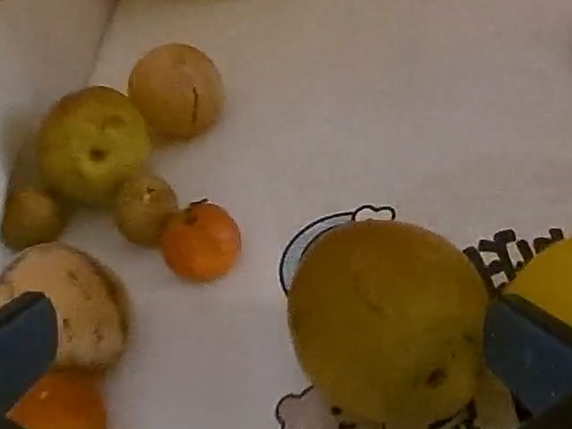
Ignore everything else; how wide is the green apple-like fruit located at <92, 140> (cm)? 4.4
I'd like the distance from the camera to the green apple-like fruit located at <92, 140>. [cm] 27.0
